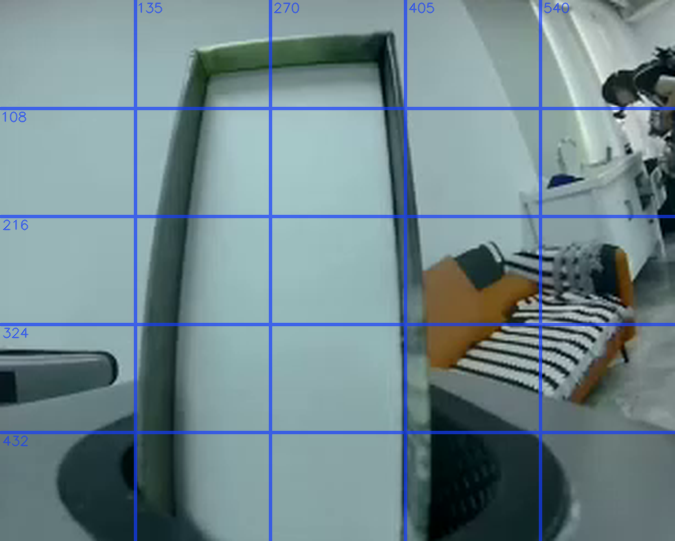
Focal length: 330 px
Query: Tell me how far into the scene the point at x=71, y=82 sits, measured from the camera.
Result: Approximately 908mm
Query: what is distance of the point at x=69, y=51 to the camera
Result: Approximately 888mm
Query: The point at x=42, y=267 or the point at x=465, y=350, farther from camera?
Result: The point at x=465, y=350
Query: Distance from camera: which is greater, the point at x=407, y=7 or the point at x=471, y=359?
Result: The point at x=407, y=7
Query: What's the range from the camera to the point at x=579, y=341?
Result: Approximately 1024mm
